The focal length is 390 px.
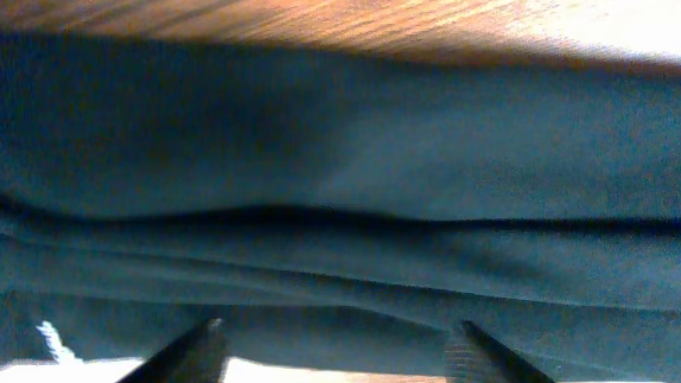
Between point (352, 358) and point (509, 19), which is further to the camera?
point (352, 358)

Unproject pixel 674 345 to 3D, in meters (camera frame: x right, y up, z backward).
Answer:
(0.126, -0.058, -0.144)

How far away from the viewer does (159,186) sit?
140 mm

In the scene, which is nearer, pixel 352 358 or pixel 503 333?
pixel 503 333

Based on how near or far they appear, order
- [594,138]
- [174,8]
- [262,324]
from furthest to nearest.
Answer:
[262,324] > [174,8] > [594,138]

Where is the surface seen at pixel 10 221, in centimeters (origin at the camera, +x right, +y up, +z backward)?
(-12.8, -1.2, -14.6)

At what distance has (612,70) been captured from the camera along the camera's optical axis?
0.420 ft

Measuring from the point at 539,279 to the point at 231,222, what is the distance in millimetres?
113

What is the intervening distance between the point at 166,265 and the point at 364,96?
3.96 inches

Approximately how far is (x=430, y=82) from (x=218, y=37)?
81 mm

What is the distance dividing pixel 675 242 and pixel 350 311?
0.12 meters

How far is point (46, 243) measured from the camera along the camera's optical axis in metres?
0.15

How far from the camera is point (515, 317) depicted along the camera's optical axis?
150 millimetres

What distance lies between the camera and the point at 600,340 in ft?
0.48

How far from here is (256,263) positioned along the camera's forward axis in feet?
0.47

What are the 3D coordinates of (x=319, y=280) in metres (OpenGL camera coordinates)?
(-0.008, -0.035, -0.150)

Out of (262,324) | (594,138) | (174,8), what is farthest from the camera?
(262,324)

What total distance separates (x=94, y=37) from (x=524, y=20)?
14.8 cm

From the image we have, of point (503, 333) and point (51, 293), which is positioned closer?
point (503, 333)

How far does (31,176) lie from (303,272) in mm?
108

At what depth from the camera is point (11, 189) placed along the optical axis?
0.14m

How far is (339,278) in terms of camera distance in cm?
14.9

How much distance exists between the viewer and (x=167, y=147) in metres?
0.14
